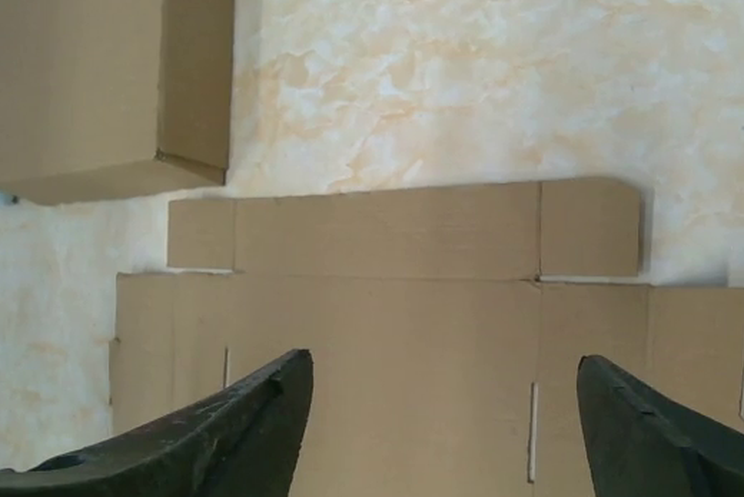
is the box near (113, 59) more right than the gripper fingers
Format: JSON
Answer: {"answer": false}
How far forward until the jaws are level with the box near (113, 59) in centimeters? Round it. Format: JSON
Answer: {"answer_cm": 34}
